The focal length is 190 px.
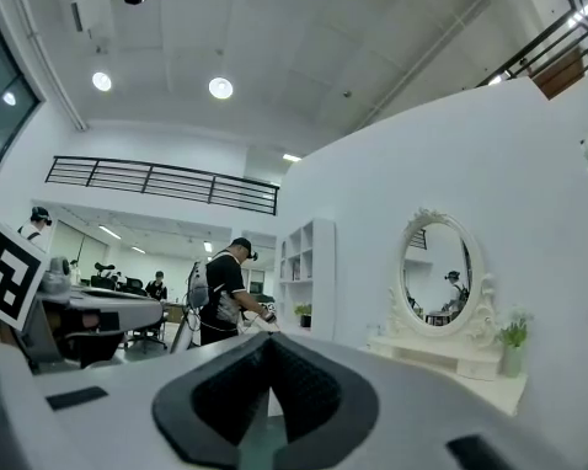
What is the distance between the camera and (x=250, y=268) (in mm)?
6100

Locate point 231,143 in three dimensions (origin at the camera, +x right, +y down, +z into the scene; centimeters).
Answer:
(-166.6, -255.6, 464.3)

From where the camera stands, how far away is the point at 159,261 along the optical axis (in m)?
5.32

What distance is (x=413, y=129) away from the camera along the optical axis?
117.0 cm

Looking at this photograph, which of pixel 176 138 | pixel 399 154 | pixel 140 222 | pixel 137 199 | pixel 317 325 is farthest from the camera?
pixel 176 138

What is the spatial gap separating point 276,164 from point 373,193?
4.45m

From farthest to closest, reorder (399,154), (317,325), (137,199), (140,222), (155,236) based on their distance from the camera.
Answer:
(155,236) → (140,222) → (137,199) → (317,325) → (399,154)

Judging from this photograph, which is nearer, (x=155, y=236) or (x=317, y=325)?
(x=317, y=325)

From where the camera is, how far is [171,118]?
12.429ft

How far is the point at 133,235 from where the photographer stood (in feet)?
14.18

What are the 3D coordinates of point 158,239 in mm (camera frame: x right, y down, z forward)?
(-3947, 104, 4553)

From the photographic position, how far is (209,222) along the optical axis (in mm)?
3602

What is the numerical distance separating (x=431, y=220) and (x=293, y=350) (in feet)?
3.94

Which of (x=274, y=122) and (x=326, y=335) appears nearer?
(x=326, y=335)

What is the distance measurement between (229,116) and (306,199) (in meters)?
3.56

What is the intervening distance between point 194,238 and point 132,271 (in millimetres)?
3140

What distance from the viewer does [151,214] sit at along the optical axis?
122.92 inches

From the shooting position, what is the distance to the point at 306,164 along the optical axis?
10.280 ft

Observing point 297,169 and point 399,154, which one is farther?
point 297,169

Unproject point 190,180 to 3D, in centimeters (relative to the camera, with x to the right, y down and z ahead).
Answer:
(-233.8, -127.4, 373.3)

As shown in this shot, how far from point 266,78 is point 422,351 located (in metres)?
5.39

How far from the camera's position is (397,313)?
1.05 m

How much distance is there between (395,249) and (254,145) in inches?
186.43
